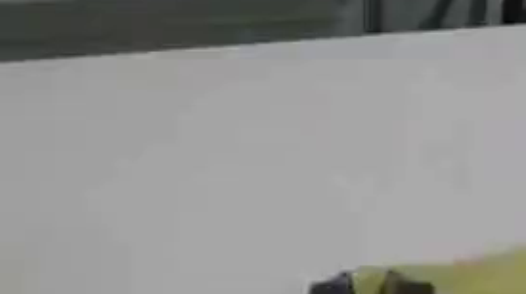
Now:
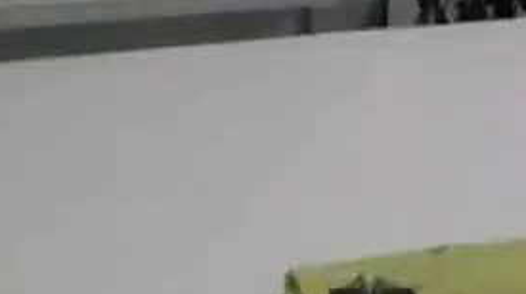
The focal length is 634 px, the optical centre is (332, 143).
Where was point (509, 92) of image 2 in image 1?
out of view
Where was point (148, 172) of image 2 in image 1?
[237, 267]
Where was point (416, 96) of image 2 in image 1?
out of view
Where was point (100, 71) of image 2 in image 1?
[158, 80]
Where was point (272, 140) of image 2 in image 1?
[413, 209]
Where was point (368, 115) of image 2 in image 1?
out of view
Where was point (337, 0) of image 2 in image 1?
out of view
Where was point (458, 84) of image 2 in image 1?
out of view
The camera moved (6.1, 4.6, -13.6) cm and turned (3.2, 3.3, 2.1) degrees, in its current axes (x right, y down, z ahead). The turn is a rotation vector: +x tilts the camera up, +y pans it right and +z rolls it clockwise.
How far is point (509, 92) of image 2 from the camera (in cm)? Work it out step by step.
Same point in image 1: out of view, so can't triangulate
Depth ≈ 49.9 cm
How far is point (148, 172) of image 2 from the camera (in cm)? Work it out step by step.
Same point in image 1: (237, 267)
Lens distortion: small
Corrected for the turn = (237, 267) rotated by (-3.2, -3.3, -2.1) degrees = (203, 310)
Parallax in y = 310 − 172 = 138 px
Pixels from centre = 310 − 143 = 167 px
Depth = (focal length × move down − pixels from centre × move ahead) ÷ parallax = (634 × 4.6 − 167 × (-13.6)) ÷ 138 = (2916.4 − (-2271.2)) ÷ 138 = 5187.6 ÷ 138 = 37.6 cm
